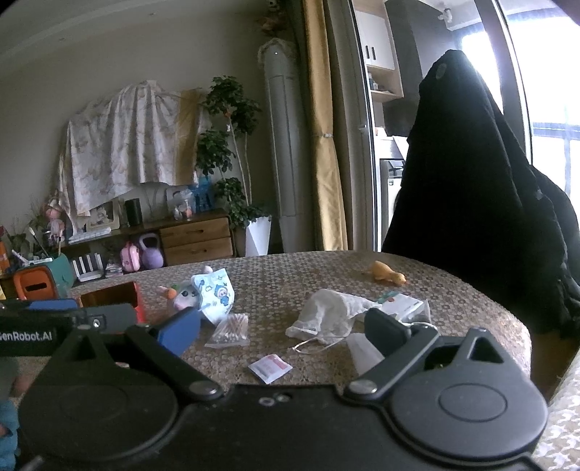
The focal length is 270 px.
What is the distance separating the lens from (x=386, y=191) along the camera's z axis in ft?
6.04

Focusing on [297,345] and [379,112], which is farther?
[379,112]

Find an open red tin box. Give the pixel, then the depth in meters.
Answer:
(109, 297), 0.592 meters

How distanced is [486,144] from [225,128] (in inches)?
69.14

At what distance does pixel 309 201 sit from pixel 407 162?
3.536 feet

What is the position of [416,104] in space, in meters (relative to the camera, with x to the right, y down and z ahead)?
(1.209, -1.307, 2.000)

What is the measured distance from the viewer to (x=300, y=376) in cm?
36.4

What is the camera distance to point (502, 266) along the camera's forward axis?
59.5cm

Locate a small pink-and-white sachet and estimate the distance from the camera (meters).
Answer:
[270,367], 0.380 meters

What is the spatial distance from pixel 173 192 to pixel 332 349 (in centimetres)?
199.6

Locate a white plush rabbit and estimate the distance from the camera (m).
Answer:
(185, 298), 0.495 m

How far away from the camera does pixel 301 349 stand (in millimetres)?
430

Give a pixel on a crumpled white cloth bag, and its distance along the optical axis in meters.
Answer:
(326, 312), 0.460 meters

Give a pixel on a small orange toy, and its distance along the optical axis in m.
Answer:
[386,272], 0.631 m

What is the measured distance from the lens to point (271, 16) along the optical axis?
1622 millimetres

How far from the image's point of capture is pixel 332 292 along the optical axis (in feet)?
1.62

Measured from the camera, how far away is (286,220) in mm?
2051

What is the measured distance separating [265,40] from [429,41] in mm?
1567

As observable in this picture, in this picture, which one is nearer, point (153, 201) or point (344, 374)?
point (344, 374)

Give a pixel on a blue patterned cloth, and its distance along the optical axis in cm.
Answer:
[215,292], 52.5 cm

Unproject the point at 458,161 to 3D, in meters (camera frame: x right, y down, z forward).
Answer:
(0.551, -0.272, 0.693)

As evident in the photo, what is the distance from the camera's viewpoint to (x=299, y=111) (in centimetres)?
177.6

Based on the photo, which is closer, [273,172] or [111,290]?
[111,290]
